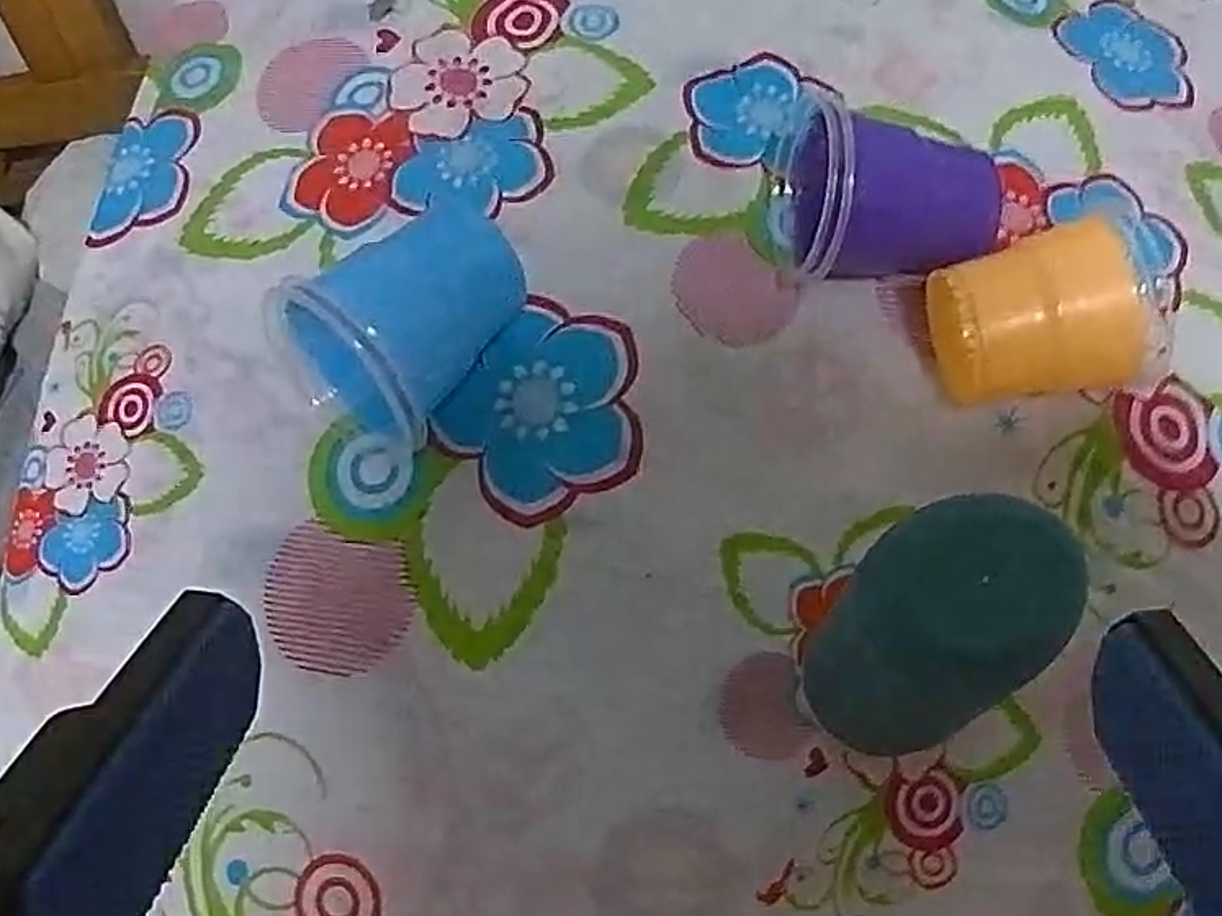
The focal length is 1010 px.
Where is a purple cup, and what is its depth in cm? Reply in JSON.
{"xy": [890, 197], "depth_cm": 37.3}
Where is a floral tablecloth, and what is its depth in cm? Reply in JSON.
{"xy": [661, 859], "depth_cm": 29.5}
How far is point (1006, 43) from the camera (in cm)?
51.2
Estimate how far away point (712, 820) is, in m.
0.303
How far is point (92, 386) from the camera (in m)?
0.378
